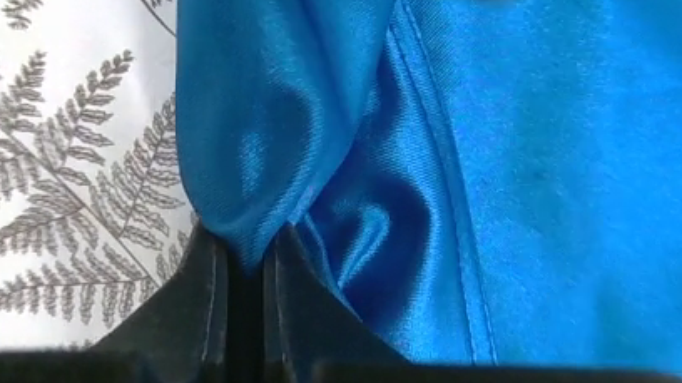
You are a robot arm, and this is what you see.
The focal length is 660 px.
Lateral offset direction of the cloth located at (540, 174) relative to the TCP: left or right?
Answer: Right.
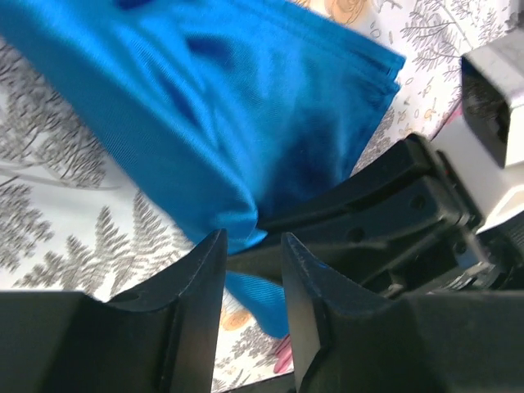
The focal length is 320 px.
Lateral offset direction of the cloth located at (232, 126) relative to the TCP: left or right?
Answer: Left.
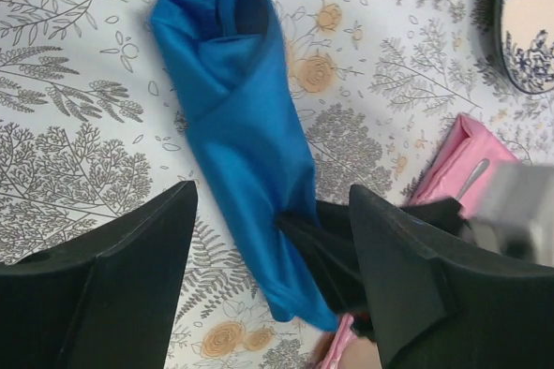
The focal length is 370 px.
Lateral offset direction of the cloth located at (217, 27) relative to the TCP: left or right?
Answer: Left.
